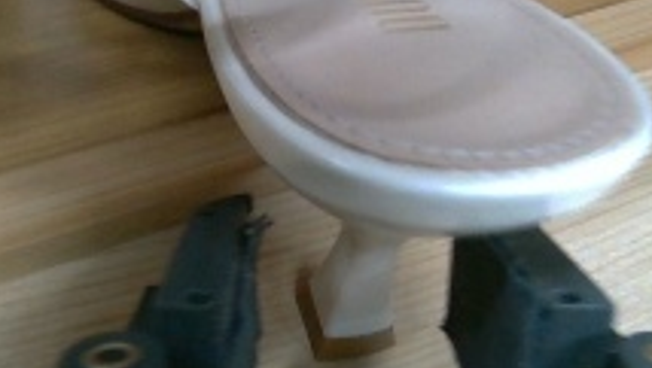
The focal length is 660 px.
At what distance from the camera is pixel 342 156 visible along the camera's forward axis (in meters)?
0.073

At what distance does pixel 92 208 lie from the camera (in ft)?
0.440

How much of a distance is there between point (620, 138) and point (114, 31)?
0.144m

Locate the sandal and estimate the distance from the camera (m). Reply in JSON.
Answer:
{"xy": [418, 62], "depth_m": 0.090}

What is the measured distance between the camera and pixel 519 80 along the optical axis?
88 millimetres

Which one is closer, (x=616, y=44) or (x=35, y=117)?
(x=35, y=117)

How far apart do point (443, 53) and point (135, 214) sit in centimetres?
7.5

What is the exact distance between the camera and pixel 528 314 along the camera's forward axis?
76 mm

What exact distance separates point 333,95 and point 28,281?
0.081 m

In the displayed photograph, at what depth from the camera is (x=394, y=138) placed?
7.6 cm

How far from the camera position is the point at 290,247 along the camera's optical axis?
0.465ft

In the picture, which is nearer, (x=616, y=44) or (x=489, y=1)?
(x=489, y=1)

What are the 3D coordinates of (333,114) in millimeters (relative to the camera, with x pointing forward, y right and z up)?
(78, 1, 8)

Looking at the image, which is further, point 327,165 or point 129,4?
point 129,4

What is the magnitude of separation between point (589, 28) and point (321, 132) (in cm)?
14.8

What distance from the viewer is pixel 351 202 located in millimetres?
74

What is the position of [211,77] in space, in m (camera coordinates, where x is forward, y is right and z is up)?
(0.174, -0.030, 0.028)

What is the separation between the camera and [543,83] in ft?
0.289
